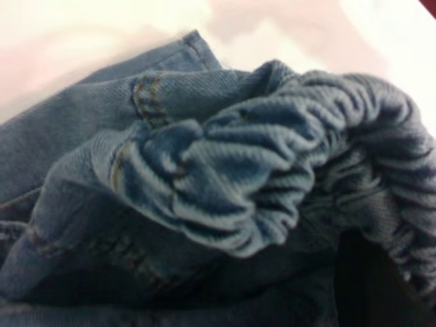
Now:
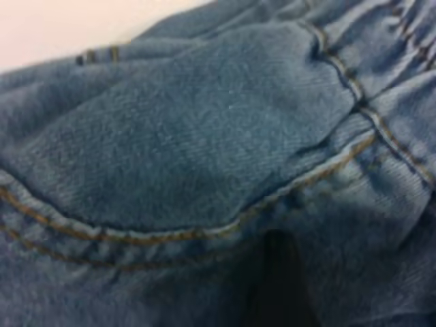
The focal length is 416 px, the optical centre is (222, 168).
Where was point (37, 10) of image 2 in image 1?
[11, 61]
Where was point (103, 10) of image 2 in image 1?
[58, 64]
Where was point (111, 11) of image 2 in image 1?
[63, 64]
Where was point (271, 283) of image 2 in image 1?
on the gripper
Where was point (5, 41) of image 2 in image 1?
out of view
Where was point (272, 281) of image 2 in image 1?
on the gripper
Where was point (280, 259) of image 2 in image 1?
on the gripper
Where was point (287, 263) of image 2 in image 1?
on the gripper
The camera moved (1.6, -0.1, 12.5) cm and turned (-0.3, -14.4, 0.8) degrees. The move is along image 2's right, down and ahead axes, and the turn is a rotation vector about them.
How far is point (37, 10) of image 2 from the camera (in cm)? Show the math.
In image 1: (11, 61)
Lens distortion: small
With the camera's turn undone = (11, 61) rotated by (0.3, 14.4, -0.8) degrees = (128, 70)
Disparity in x = 128 − 37 = 91 px
Pixels from centre = 128 − 222 = -94 px
Depth = (focal length × move right − pixels from centre × move ahead) / disparity = (416 × 1.6 − (-94) × 12.5) / 91 = (665.6 − (-1175)) / 91 = 1840.6 / 91 = 20.2 cm
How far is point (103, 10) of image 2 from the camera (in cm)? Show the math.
In image 1: (58, 64)
Lens distortion: small
With the camera's turn undone = (58, 64) rotated by (0.3, 14.4, -0.8) degrees = (169, 70)
Disparity in x = 169 − 103 = 66 px
Pixels from centre = 169 − 222 = -53 px
Depth = (focal length × move right − pixels from centre × move ahead) / disparity = (416 × 1.6 − (-53) × 12.5) / 66 = (665.6 − (-662.5)) / 66 = 1328.1 / 66 = 20.1 cm
